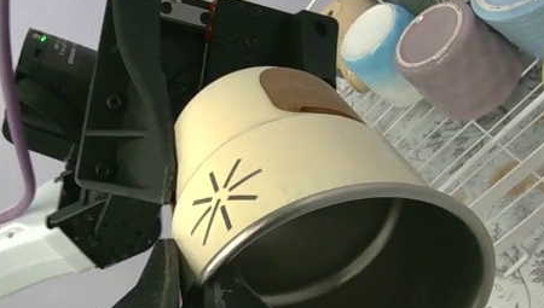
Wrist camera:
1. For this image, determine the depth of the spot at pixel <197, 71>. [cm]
25.5cm
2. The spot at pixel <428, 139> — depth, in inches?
25.4in
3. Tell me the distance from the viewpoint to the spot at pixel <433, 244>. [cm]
14.7cm
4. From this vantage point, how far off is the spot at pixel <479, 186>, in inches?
22.2in
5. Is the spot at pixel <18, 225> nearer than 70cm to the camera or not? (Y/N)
Y
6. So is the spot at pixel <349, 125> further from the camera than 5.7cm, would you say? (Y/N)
Y
